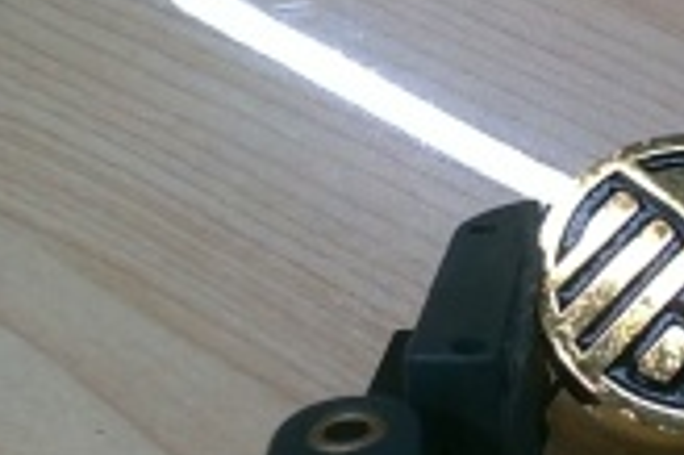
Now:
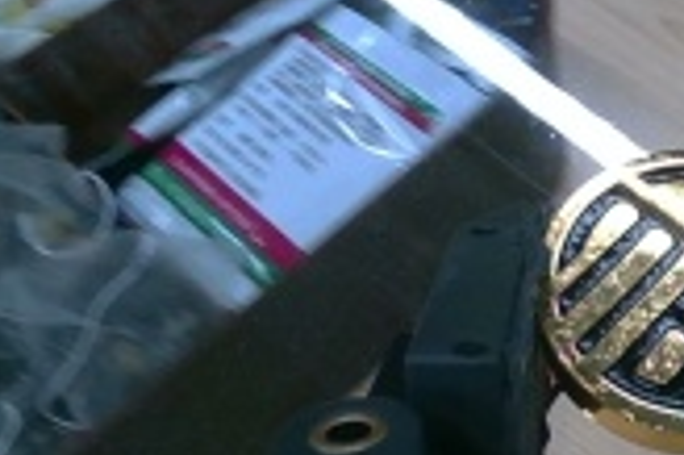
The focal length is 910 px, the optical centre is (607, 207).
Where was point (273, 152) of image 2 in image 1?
out of view
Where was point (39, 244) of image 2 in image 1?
out of view
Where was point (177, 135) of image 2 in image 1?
out of view
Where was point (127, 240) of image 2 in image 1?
out of view
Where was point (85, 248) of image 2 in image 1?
out of view
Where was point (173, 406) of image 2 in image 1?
out of view
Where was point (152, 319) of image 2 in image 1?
out of view
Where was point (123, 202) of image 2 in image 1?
out of view
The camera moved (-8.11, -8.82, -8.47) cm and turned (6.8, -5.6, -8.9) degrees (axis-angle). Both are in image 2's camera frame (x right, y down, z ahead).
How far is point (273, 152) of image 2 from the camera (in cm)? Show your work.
Match in image 1: out of view, so can't triangulate
Estimated depth ~ 23.7 cm
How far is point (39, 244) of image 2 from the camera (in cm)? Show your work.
Match in image 1: out of view, so can't triangulate
Estimated depth ~ 21.6 cm
